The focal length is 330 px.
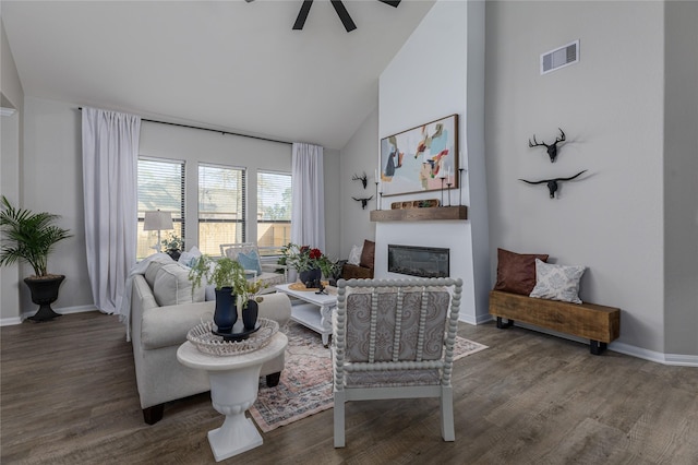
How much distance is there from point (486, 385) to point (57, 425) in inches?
108

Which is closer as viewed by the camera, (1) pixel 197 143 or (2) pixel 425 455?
(2) pixel 425 455

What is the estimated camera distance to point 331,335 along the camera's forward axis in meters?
3.28

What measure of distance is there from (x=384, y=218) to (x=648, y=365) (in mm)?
3265

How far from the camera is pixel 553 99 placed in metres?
3.62

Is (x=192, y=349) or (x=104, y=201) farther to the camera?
(x=104, y=201)

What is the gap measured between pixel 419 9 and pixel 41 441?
547 cm

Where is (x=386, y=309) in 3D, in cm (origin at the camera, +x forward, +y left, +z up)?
(168, -19, -39)

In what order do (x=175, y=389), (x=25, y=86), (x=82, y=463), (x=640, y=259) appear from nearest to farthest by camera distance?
(x=82, y=463) < (x=175, y=389) < (x=640, y=259) < (x=25, y=86)

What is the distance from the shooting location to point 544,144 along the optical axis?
3.64 m

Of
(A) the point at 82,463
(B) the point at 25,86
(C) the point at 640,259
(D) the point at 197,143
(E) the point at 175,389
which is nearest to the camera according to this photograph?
(A) the point at 82,463

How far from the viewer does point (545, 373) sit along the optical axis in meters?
2.62

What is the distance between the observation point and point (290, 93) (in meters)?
5.14

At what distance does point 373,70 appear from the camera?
517 centimetres

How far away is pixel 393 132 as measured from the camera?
198 inches

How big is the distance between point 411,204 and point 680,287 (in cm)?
282

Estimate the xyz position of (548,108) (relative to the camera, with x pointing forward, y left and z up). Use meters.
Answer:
(3.66, -2.20, 1.37)

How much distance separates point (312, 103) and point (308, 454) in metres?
5.01

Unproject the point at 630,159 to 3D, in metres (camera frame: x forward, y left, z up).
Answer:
(3.04, -2.59, 0.67)

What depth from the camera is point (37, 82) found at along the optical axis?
3.96m

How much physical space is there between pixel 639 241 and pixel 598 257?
0.36m

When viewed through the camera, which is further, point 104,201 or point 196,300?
point 104,201

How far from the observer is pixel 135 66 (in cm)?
406
